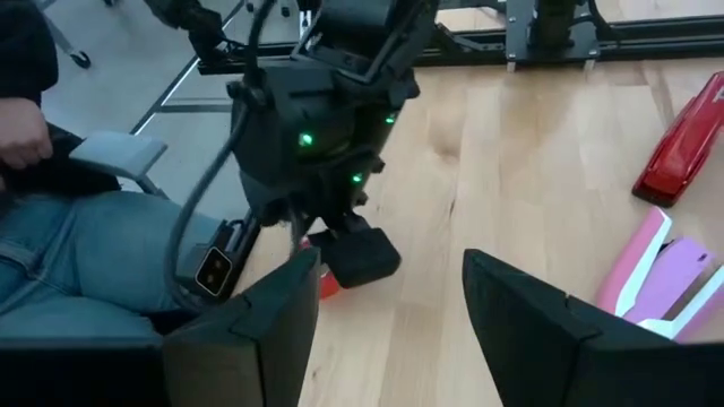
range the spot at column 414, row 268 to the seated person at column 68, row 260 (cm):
44
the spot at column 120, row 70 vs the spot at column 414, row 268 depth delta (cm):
232
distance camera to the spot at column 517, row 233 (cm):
39
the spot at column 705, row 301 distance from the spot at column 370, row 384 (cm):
28
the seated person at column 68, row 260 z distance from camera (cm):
47
